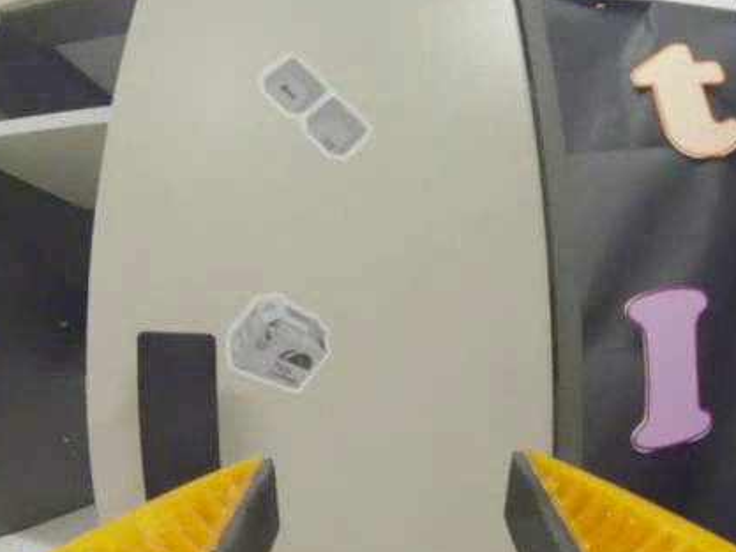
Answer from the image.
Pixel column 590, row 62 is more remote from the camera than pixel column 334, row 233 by 25.7 in.
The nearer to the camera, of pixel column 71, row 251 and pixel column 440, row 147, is pixel column 440, row 147.
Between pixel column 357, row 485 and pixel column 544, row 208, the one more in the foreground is pixel column 357, row 485.
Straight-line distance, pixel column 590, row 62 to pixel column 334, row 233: 35.6 in.
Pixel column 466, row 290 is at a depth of 12.7 in.
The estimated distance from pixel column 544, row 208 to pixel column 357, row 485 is 8.6 in.
